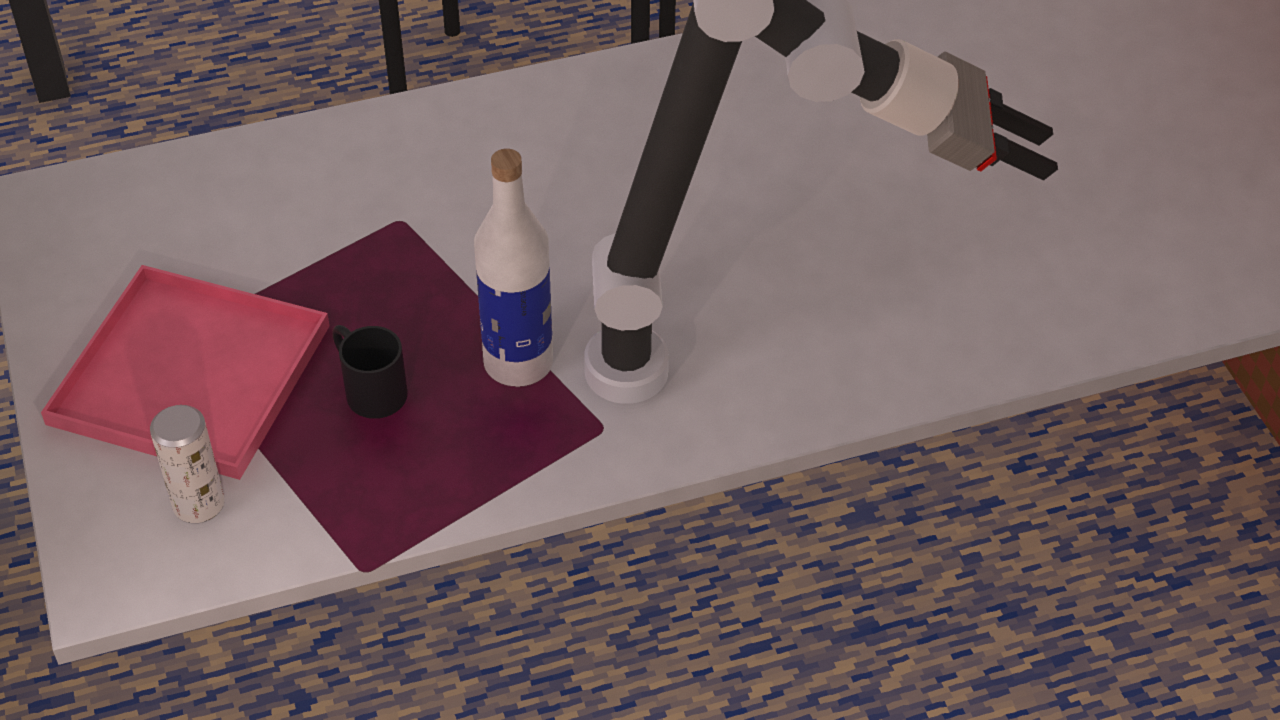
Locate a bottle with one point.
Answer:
(513, 281)

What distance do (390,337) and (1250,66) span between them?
115.6 centimetres

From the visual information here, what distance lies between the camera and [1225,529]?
2.792 m

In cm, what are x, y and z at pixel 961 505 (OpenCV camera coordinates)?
(45.8, 20.7, 281.6)

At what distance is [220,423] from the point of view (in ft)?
6.862

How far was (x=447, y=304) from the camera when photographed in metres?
2.208

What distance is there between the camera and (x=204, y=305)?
2.201 m

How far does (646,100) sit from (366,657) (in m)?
0.837

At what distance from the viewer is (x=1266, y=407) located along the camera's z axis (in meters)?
2.901

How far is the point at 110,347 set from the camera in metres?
2.160

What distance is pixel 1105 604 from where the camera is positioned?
8.886 ft

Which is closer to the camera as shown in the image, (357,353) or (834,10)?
(834,10)

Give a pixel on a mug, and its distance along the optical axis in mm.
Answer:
[372,370], 2136 mm

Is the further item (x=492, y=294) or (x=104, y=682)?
(x=104, y=682)

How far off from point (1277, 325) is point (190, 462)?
1.187 m

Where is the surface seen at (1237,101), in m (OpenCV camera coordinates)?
(0.738, -0.319, 2.438)

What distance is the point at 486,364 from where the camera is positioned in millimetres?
2135

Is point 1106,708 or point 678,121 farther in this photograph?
point 1106,708

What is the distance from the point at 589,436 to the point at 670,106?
1.362 ft
